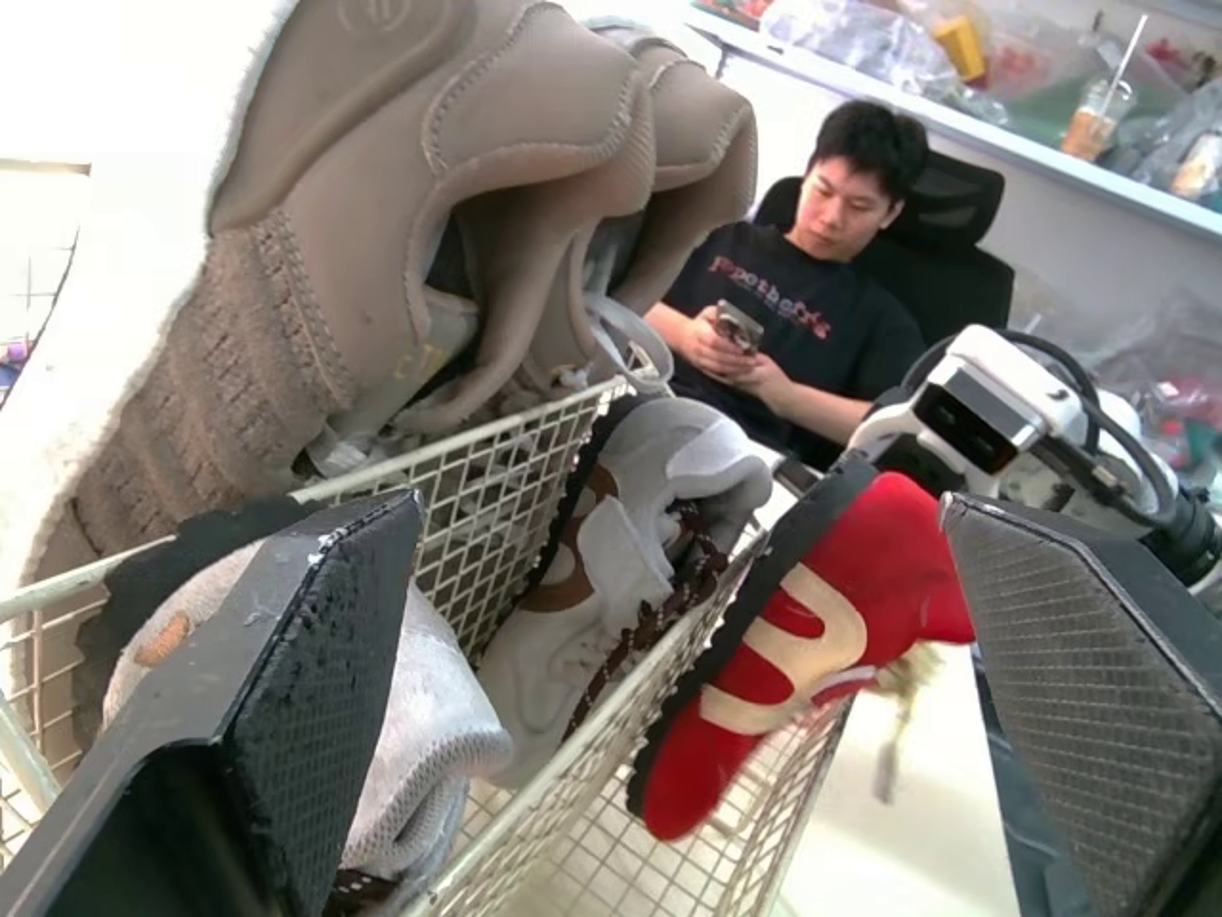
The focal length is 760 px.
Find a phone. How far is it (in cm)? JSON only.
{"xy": [736, 325], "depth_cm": 104.6}
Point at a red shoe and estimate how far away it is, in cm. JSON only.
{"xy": [854, 581], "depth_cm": 24.1}
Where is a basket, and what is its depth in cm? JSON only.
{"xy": [482, 516], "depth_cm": 25.4}
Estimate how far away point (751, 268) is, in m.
1.293
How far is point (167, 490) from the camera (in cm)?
17.5
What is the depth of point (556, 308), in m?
0.229
